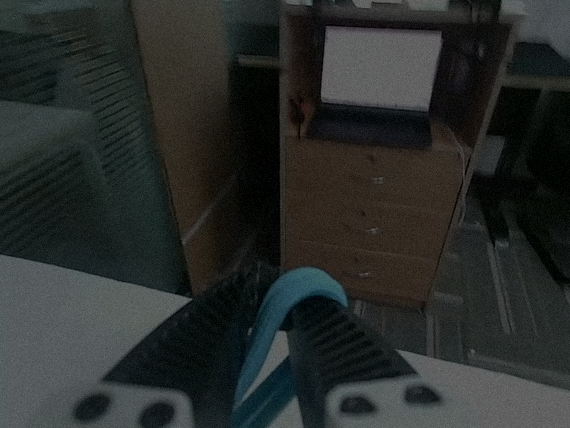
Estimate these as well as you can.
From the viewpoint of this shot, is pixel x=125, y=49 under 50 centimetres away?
no
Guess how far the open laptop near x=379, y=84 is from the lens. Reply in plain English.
Its depth is about 126 centimetres.
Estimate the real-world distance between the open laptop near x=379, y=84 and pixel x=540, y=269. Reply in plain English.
Estimated: 111 centimetres.
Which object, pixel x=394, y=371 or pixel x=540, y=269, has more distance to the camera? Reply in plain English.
Pixel x=540, y=269.
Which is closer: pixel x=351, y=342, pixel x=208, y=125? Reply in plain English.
Pixel x=351, y=342 is nearer.
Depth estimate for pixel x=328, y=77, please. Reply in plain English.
Its depth is about 126 centimetres.
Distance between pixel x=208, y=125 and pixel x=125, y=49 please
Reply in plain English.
Looks like 50 centimetres.
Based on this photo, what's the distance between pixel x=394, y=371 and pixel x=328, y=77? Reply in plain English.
Straight line: 126 centimetres.
